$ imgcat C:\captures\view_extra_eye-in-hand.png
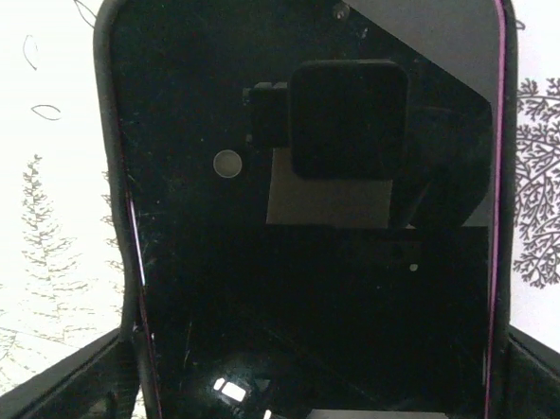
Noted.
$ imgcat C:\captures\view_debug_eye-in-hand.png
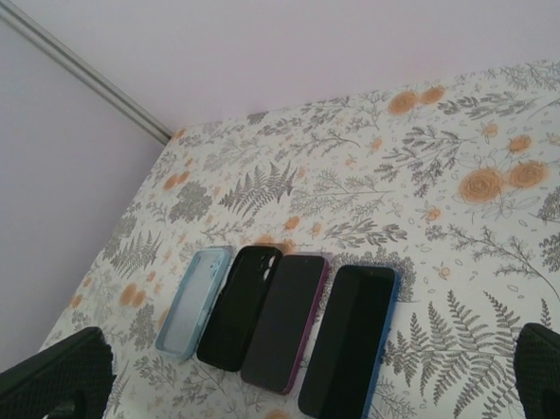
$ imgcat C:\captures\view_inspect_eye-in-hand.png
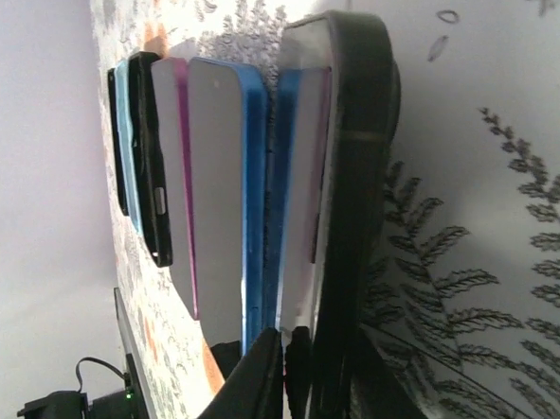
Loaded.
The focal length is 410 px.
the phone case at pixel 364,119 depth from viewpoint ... 0.06 meters
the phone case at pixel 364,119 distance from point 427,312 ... 0.05 meters
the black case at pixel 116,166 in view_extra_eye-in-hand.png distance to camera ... 0.09 meters
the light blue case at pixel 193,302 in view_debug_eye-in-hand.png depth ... 0.56 meters
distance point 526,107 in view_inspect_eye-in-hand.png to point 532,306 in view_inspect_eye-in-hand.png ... 0.03 meters
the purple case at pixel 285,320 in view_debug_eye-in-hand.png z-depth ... 0.43 meters
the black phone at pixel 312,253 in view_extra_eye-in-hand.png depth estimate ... 0.09 meters
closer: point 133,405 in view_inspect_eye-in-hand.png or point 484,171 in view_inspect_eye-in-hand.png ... point 484,171 in view_inspect_eye-in-hand.png
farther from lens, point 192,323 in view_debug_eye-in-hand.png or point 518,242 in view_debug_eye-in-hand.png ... point 192,323 in view_debug_eye-in-hand.png
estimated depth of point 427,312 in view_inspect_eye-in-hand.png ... 0.08 meters
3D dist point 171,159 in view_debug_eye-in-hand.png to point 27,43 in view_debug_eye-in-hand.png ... 0.34 meters
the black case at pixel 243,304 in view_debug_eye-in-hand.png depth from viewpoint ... 0.49 meters
